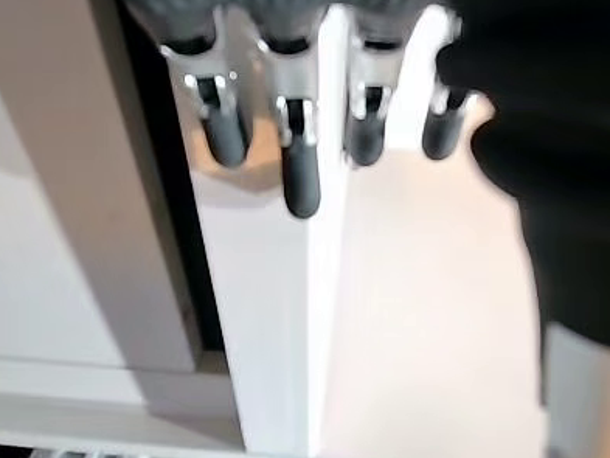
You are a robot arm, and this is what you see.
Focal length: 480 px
- Which one's nearer, the surface at (x=469, y=55) or the surface at (x=277, y=235)?
A. the surface at (x=277, y=235)
B. the surface at (x=469, y=55)
- B. the surface at (x=469, y=55)
- What's the depth of the surface at (x=270, y=179) in this frame?
A. 17.5 centimeters
B. 10.0 centimeters
C. 5.7 centimeters
D. 30.7 centimeters
- A. 17.5 centimeters
- Please estimate how far the surface at (x=101, y=204) lies from the surface at (x=469, y=55).
A. 20.3 centimeters
B. 10.4 centimeters
- A. 20.3 centimeters
- For this image, determine the depth of the surface at (x=101, y=204).
A. 38.2 centimeters
B. 23.2 centimeters
C. 62.8 centimeters
- B. 23.2 centimeters
- i need the depth for the surface at (x=180, y=286)
A. 36.9 centimeters
B. 26.0 centimeters
- B. 26.0 centimeters
